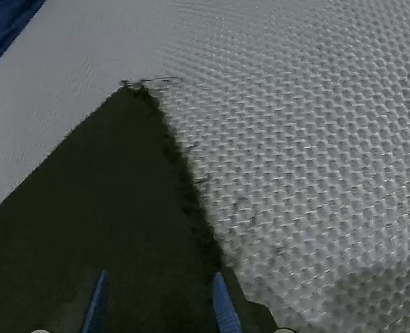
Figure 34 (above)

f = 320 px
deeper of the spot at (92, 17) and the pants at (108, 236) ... spot at (92, 17)
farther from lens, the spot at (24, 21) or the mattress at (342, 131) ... spot at (24, 21)
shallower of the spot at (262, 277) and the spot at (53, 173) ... spot at (262, 277)
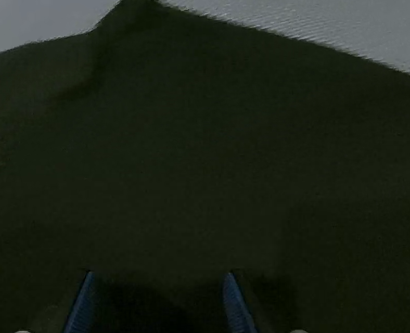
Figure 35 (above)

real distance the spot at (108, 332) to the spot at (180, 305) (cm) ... 3.4
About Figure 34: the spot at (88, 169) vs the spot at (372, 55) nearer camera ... spot at (372, 55)
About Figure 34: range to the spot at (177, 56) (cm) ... 20.8
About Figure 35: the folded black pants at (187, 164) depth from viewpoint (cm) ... 15.2
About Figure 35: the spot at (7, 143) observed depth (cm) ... 16.8
